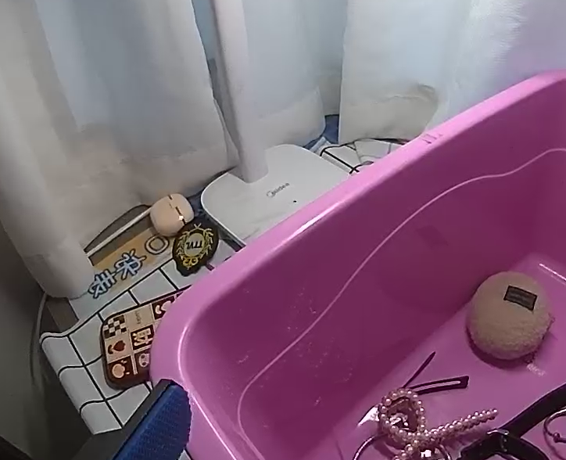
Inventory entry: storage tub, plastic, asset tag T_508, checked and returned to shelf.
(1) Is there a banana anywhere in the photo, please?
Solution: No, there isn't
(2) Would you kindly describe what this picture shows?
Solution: A pink plastic tub holding hair accessories and a fuzzy beige round item sits on a white grid-patterned surface, with a white stand and pale curtains behind it.
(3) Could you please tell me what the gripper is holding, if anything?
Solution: Nothing that can be seen
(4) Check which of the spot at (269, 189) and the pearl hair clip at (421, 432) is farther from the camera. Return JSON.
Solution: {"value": "spot at (269, 189)"}
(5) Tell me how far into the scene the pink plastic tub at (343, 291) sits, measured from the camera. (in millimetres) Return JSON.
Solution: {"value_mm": 256}
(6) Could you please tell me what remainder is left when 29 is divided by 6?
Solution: The remainder is 5.
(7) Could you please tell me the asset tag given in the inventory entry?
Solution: T_508
